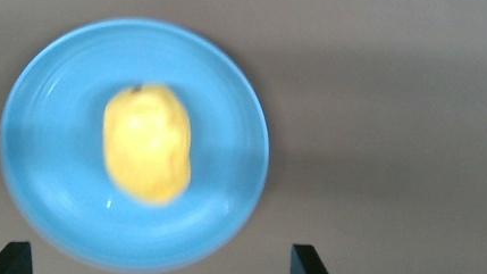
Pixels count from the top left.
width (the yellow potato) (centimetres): 6
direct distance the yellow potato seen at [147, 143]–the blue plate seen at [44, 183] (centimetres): 11
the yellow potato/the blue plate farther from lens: blue plate
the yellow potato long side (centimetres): 9
